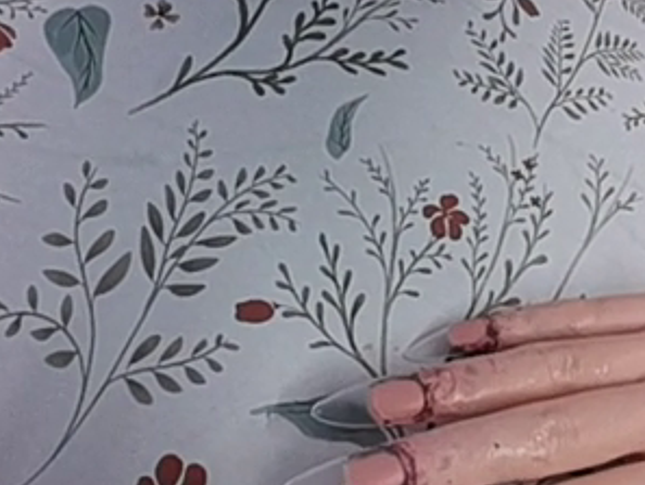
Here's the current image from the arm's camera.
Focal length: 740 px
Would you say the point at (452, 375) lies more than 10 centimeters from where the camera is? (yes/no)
Yes

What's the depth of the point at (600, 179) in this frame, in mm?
229 millimeters

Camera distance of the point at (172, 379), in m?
0.17 meters

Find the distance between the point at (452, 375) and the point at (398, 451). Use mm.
28 millimeters

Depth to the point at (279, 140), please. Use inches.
8 inches

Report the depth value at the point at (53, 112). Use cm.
19 centimeters

